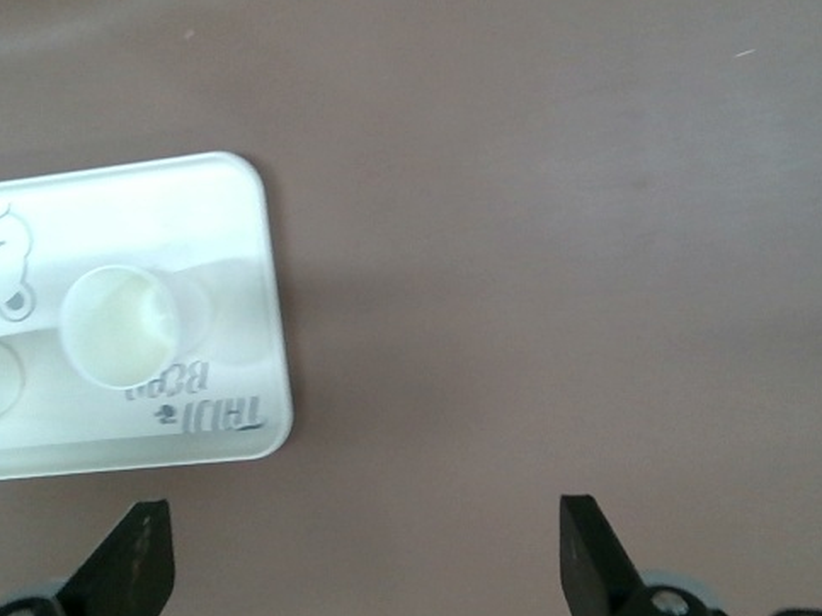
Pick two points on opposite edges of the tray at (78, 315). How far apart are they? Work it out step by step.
Real size ≈ 22.0 cm
Endpoints: (59, 175), (100, 470)
Size in the image = sqrt((100 - 59)^2 + (470 - 175)^2) = 298 px
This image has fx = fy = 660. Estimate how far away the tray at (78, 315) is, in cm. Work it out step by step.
Distance from the camera = focal length * real size / size in the image = 660 * 22.0 / 298 = 48.7 cm
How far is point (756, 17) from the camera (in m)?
0.432
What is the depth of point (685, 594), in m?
0.104
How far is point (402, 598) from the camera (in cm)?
47.3
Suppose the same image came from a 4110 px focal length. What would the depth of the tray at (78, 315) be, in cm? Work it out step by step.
Distance from the camera = focal length * real size / size in the image = 4110 * 22.0 / 298 = 303.4 cm
